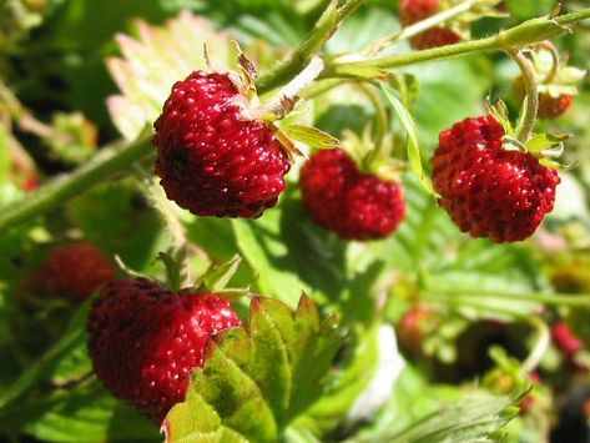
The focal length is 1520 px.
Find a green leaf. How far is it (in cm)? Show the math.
Location: (160, 66)
Endpoints: (110, 112), (208, 21)
Size in pixels = sqrt((208 - 110)^2 + (112 - 21)^2) = 134 px
Real size ≈ 1.7 cm
Depth = focal length * real size / size in pixels = 1520 * 1.7 / 134 = 19.3 cm
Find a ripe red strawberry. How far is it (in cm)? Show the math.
Location: (152, 341)
Endpoints: (99, 378), (215, 296)
Size in pixels = sqrt((215 - 99)^2 + (378 - 296)^2) = 142 px
Real size ≈ 1.4 cm
Depth = focal length * real size / size in pixels = 1520 * 1.4 / 142 = 15.0 cm
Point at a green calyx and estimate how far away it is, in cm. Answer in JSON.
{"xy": [534, 142], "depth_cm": 14.5}
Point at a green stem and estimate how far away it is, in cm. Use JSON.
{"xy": [530, 96], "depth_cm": 14.3}
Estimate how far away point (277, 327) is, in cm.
15.3
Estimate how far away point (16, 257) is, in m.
0.197
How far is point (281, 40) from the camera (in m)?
0.233
